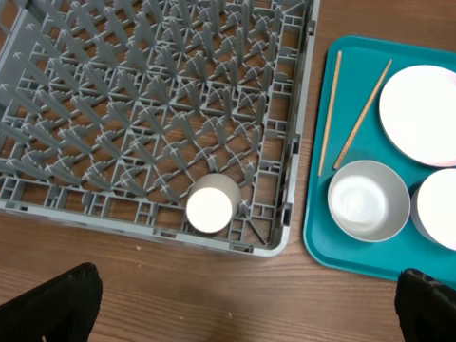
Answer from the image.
What's the bowl at column 368, row 195's width? around 11.6 cm
Camera-to-bowl at column 368, row 195 range? around 48.7 cm
